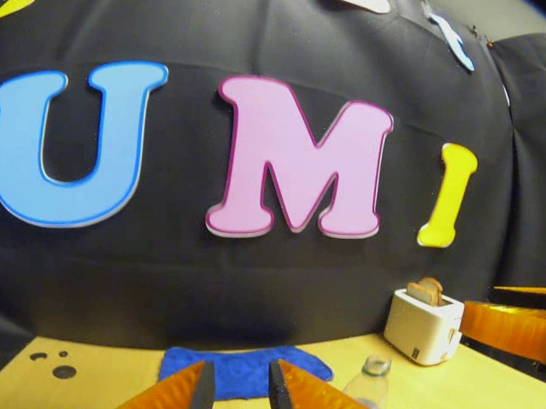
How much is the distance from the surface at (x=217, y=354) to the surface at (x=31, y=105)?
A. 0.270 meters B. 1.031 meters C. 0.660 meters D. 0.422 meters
C
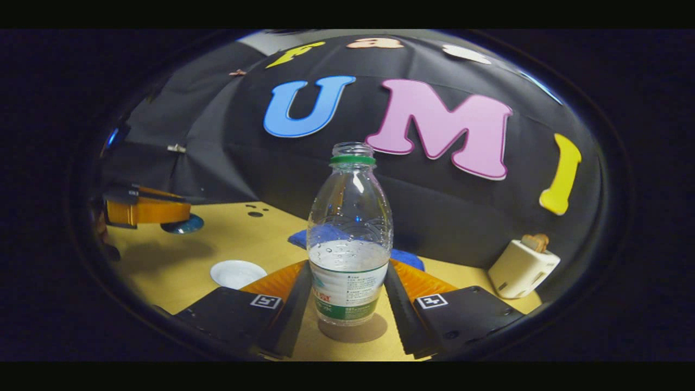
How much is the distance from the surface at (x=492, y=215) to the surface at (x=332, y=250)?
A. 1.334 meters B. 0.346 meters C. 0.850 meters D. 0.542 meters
D
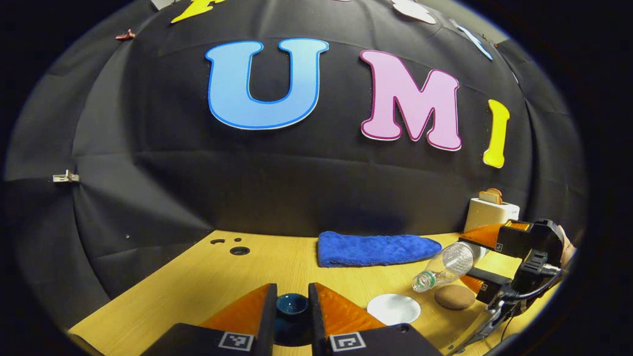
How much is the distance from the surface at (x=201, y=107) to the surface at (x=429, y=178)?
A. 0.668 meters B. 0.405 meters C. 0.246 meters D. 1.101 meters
A
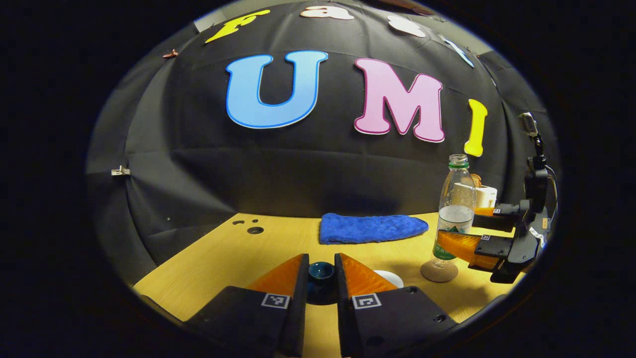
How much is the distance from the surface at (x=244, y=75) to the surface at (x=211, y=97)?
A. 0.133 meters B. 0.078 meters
A
